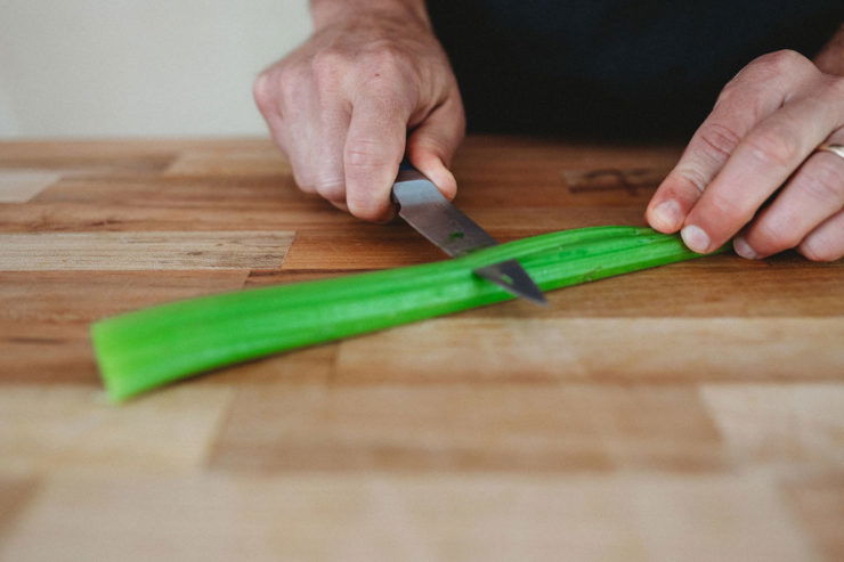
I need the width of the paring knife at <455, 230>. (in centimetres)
Around 1.9 centimetres
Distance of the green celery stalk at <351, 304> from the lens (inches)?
Around 13.6 inches
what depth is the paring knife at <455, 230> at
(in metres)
Around 0.386 metres
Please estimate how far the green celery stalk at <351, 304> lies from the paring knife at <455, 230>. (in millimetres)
Around 68 millimetres
